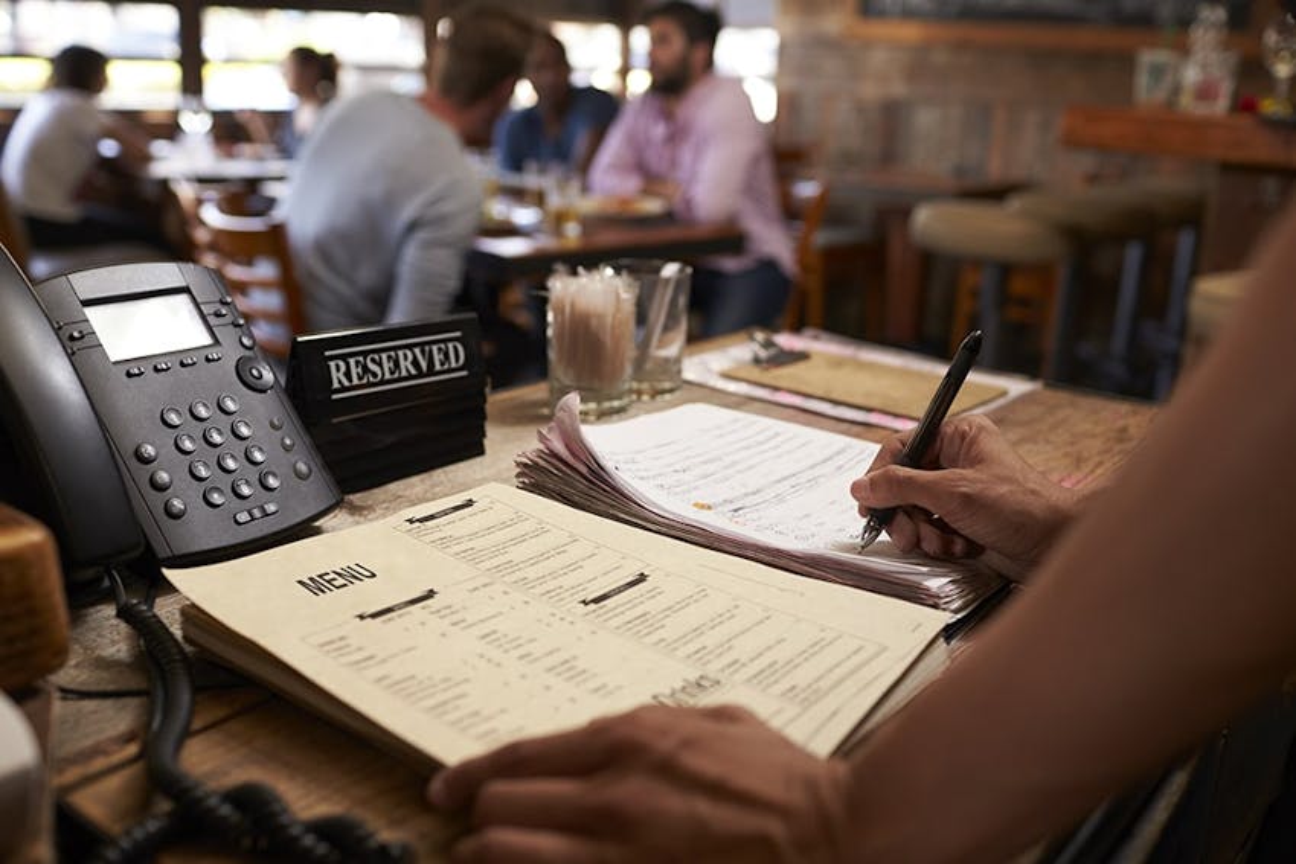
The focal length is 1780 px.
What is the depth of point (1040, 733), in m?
0.683
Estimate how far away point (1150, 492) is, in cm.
68.2
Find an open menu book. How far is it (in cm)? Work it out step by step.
Location: (551, 631)
Edges: (185, 613), (941, 649)
Apparent span = √((941 - 185)² + (649 - 613)²) = 757 px
Real span ≈ 34.8 cm
Distance = focal length · real span / apparent span = 1780 · 34.8 / 757 = 81.8 cm
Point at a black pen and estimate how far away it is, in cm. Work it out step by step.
Location: (927, 428)
Edges: (862, 550), (979, 331)
Apparent span = √((979 - 862)² + (550 - 331)²) = 248 px
Real span ≈ 13.6 cm
Distance = focal length · real span / apparent span = 1780 · 13.6 / 248 = 97.6 cm
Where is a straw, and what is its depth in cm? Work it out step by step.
Location: (657, 313)
Edges: (638, 374), (674, 261)
Apparent span = √((674 - 638)² + (374 - 261)²) = 119 px
Real span ≈ 8.1 cm
Distance = focal length · real span / apparent span = 1780 · 8.1 / 119 = 121.2 cm
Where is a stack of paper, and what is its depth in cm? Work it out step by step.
Location: (737, 496)
Edges: (540, 436), (997, 578)
Apparent span = √((997 - 540)² + (578 - 436)²) = 479 px
Real span ≈ 26.6 cm
Distance = focal length · real span / apparent span = 1780 · 26.6 / 479 = 98.8 cm
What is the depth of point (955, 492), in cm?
91.9
